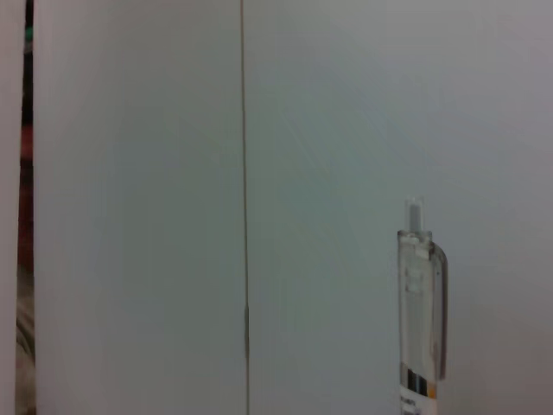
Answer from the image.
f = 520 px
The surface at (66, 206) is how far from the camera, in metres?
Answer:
0.680 m
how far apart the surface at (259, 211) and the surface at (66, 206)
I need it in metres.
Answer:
0.331 m
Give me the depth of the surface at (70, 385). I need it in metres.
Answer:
0.664 m
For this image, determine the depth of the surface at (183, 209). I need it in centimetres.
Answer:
53.8 cm
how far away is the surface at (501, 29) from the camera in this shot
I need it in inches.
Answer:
13.8 in
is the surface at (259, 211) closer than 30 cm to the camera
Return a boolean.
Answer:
false
